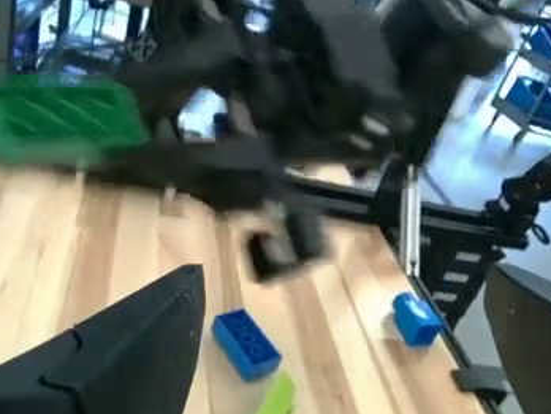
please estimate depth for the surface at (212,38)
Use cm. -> Around 28.0 cm.
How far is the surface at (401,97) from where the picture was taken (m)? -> It's roughly 0.257 m from the lens.
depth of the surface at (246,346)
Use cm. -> 45.3 cm or so.
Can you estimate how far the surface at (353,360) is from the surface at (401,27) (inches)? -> Just about 12.9 in.
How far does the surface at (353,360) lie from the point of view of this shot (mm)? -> 505 mm, roughly.
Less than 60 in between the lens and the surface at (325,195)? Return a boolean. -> true
